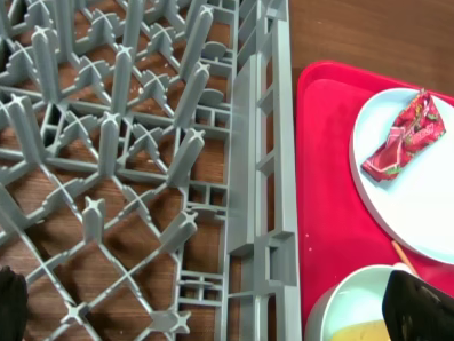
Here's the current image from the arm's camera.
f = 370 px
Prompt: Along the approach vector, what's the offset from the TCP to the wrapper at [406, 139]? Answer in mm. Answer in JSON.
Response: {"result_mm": 274}

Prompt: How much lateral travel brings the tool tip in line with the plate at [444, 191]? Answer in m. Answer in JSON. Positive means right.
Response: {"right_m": 0.245}

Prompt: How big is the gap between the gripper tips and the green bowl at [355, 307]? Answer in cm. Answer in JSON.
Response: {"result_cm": 21.6}

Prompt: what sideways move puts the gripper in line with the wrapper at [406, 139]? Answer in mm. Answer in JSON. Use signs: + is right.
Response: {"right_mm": 203}

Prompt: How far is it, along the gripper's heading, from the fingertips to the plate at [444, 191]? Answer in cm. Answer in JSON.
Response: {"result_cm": 25.6}

